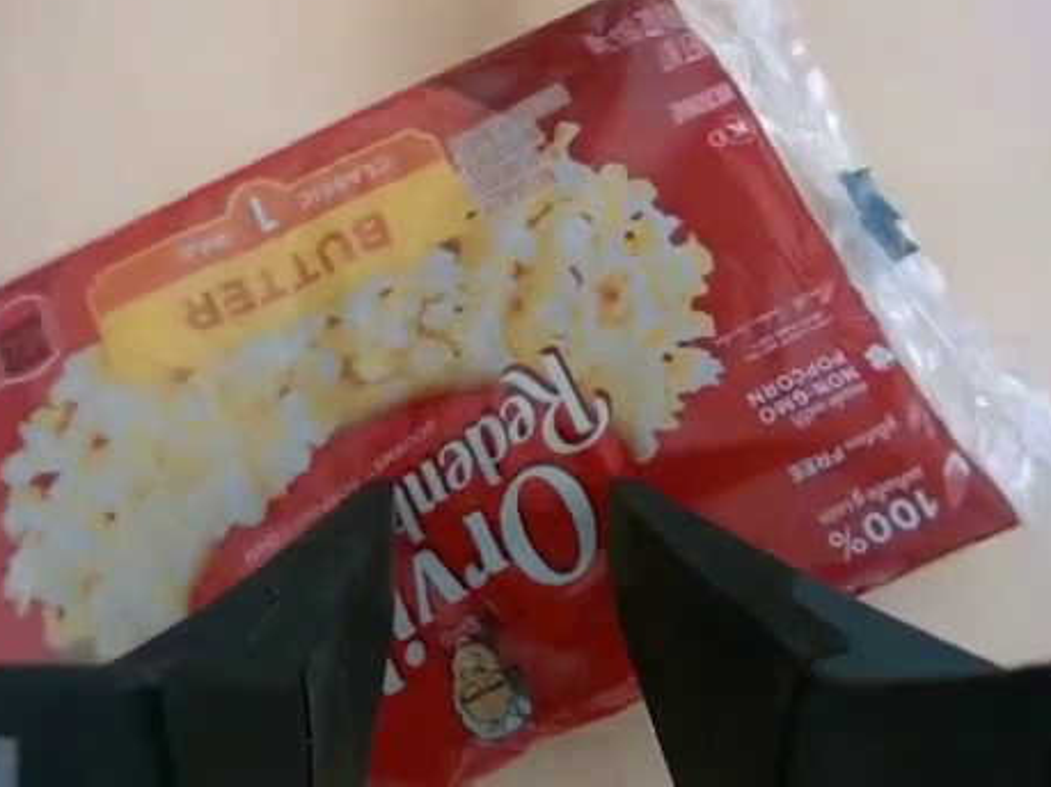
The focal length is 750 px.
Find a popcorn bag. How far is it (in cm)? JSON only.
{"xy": [518, 298], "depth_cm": 11.3}
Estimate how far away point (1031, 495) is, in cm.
11.6
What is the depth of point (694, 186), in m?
0.11
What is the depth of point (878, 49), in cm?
13.3
